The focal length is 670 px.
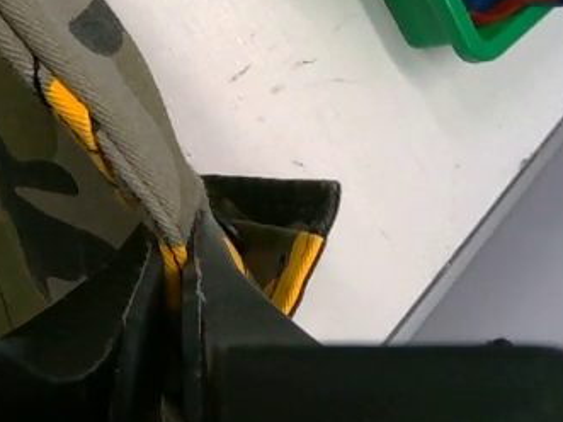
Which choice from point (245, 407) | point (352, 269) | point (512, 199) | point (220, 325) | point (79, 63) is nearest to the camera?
point (245, 407)

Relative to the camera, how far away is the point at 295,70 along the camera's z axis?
0.389m

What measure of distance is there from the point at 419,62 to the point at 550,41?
124 millimetres

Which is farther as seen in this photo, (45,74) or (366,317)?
(366,317)

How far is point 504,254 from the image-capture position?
48.9 cm

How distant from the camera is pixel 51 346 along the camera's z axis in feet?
0.243

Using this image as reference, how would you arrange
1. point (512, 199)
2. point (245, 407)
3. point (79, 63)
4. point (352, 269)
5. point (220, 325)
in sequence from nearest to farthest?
point (245, 407) < point (220, 325) < point (79, 63) < point (352, 269) < point (512, 199)

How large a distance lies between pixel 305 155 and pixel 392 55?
0.296 feet

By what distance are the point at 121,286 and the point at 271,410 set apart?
0.069 meters

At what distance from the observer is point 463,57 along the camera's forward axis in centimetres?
37.9

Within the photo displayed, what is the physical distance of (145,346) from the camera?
0.249ft

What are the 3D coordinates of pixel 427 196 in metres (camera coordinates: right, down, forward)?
(0.093, -0.010, 0.444)

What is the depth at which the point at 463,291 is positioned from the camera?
47.9cm

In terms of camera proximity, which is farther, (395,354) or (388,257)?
(388,257)

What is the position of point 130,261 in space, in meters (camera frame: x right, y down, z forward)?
(-0.025, 0.008, 0.109)

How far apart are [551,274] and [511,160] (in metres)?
0.081

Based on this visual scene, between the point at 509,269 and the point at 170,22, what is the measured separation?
0.285 meters

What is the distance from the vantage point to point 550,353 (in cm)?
3.7

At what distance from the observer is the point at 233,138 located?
0.372 meters

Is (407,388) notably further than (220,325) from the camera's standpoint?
No

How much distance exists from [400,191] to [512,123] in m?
0.109

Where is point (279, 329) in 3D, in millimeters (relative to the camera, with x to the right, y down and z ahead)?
(0, 14, 84)

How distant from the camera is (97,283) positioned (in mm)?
98
